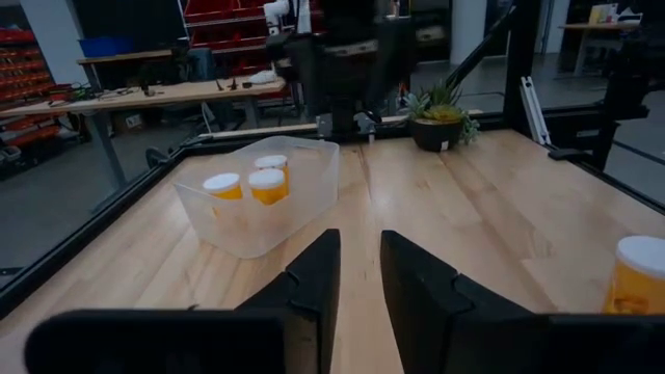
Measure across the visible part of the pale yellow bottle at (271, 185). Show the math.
Real size: about 4.2 cm
Edges: (252, 191), (285, 182)
Apparent size = sqrt((285 - 252)^2 + (191 - 182)^2) = 34 px
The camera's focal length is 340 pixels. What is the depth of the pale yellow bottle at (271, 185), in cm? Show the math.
Depth = focal length * real size / apparent size = 340 * 4.2 / 34 = 42.0 cm
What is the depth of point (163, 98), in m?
2.07
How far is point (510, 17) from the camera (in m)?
0.65
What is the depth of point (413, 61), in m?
0.32
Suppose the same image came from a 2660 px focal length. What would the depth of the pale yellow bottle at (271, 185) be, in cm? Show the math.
Depth = focal length * real size / apparent size = 2660 * 4.2 / 34 = 328.6 cm
